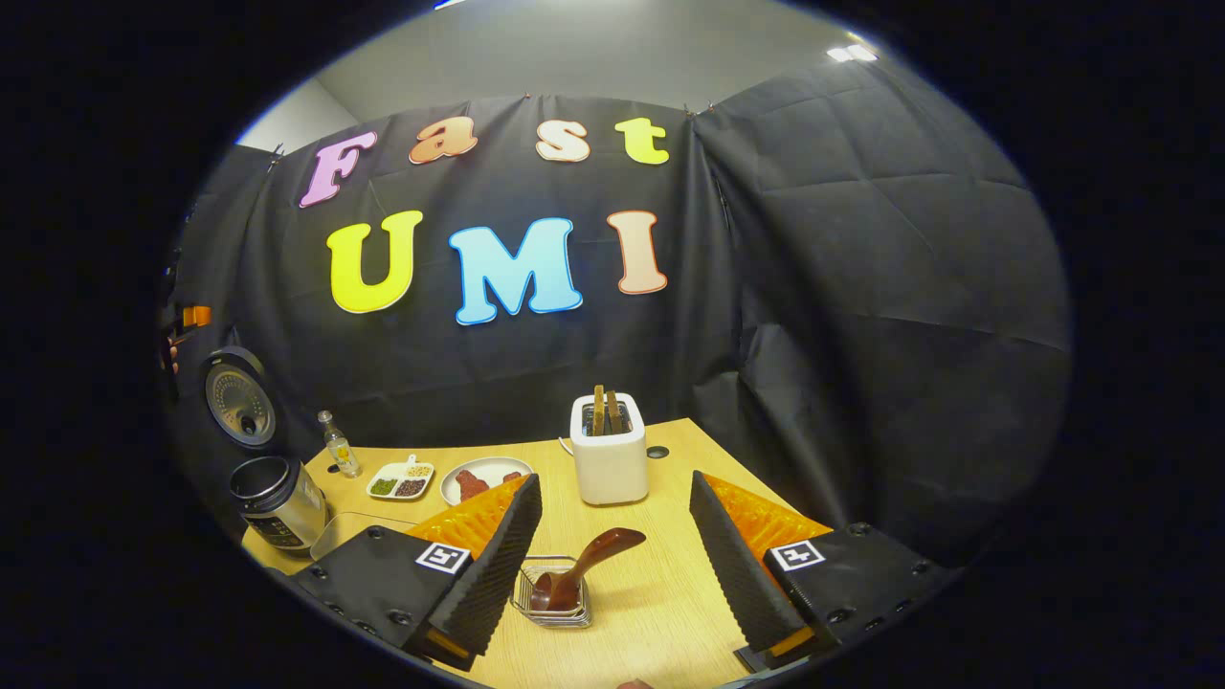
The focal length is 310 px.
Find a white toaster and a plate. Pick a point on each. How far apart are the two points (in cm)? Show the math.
White toaster: pixel (609, 461), depth ≈ 45.0 cm
Plate: pixel (483, 476), depth ≈ 56.8 cm
Offset in the image plane ≈ 29.6 cm
Depth offset = 56.8 − 45.0 = 11.8 cm
Total distance = √(offset in the image plane² + depth offset²) = √(29.6² + 11.8²) = 31.9 cm
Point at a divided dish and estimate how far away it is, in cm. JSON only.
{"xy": [401, 479], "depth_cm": 51.2}
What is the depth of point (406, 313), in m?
0.733
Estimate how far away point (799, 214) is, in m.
0.649
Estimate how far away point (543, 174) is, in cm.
80.9
